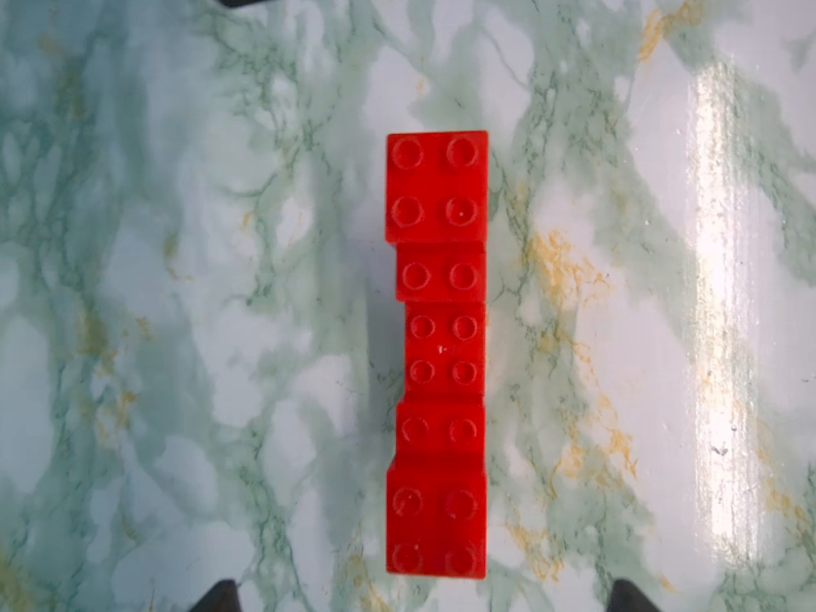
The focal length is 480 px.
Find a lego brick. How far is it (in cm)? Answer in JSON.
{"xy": [434, 165], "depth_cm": 14.2}
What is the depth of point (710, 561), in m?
0.21
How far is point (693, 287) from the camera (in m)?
0.21
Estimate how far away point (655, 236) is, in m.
0.21
